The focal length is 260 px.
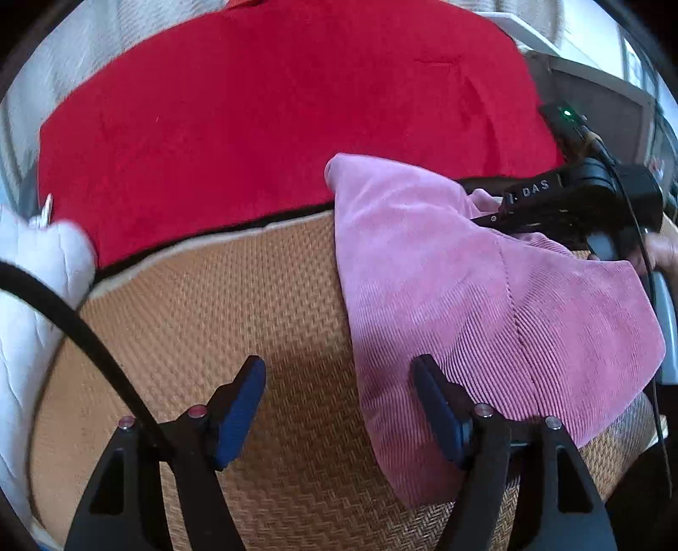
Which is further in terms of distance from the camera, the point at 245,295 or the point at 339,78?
the point at 339,78

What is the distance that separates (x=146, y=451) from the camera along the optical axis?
0.05m

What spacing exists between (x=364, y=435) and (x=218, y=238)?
12.27 inches

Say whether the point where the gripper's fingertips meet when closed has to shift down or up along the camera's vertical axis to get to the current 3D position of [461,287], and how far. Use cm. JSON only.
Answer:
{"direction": "up", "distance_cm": 3.6}

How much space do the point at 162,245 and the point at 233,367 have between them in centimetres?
27.2

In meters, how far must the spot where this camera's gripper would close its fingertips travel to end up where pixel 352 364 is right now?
0.05

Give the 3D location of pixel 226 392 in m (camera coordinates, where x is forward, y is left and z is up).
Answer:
(0.085, 0.042, -0.038)

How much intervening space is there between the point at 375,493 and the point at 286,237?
26.1 centimetres

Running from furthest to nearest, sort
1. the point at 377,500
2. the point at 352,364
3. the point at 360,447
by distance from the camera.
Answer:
the point at 352,364 > the point at 360,447 > the point at 377,500

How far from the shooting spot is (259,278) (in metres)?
0.25

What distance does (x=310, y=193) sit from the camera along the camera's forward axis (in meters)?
0.35

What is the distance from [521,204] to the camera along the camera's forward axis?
13.3 centimetres

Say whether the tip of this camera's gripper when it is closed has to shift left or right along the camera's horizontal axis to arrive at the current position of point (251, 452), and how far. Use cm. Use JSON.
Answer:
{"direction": "left", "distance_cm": 5.4}

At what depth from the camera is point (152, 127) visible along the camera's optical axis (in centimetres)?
29.1

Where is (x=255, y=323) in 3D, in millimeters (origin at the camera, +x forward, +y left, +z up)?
(206, 68, -27)

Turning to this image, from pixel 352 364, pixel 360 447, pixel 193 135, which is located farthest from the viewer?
pixel 193 135

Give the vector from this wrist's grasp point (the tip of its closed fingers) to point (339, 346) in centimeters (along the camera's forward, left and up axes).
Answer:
(5.3, -0.1, -0.5)

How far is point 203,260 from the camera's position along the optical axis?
0.28 m

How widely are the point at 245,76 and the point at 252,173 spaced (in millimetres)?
190

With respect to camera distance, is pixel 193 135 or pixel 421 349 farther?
pixel 193 135

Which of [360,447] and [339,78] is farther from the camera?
[339,78]

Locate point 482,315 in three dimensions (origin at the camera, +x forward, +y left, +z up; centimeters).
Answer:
(12.0, -7.5, -1.3)

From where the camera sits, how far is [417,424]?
10.2cm

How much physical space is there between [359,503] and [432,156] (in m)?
0.43

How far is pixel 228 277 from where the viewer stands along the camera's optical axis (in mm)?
253

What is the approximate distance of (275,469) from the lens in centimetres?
12.6

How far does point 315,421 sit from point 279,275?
0.14 meters
